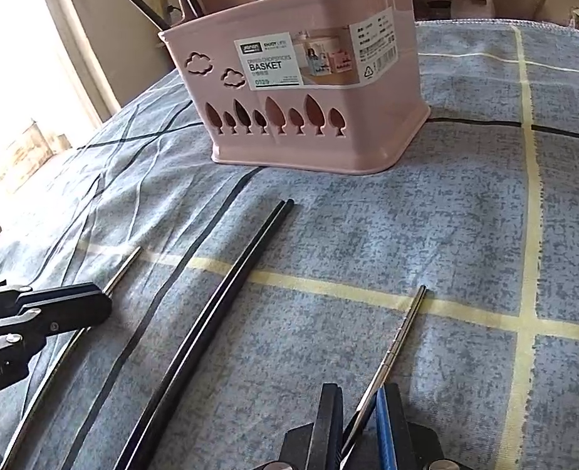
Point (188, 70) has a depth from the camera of 9 in.
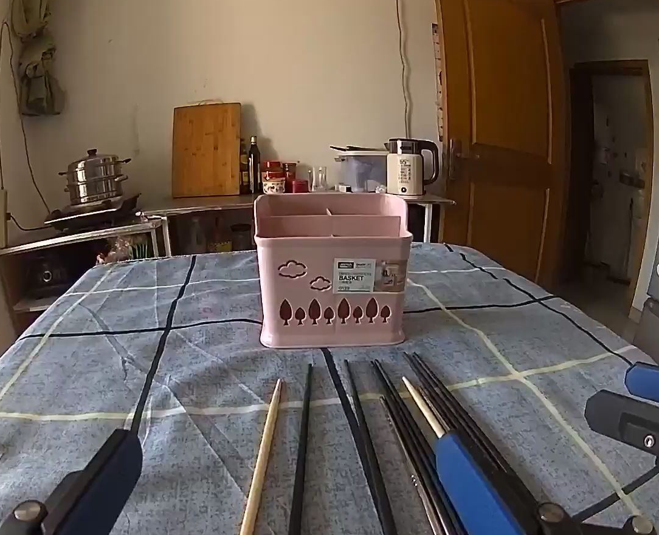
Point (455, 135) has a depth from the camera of 58 in.
